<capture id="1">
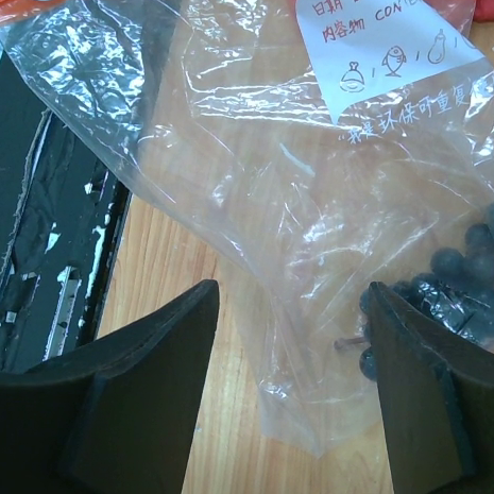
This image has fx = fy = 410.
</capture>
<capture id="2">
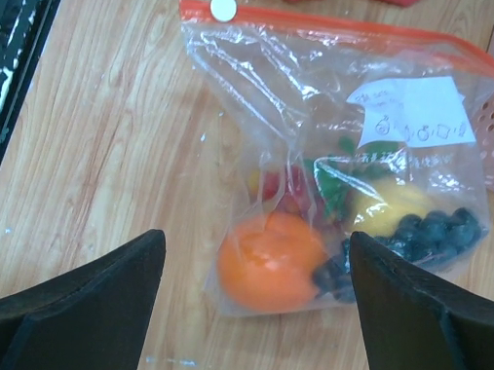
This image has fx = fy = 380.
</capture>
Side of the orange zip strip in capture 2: right.
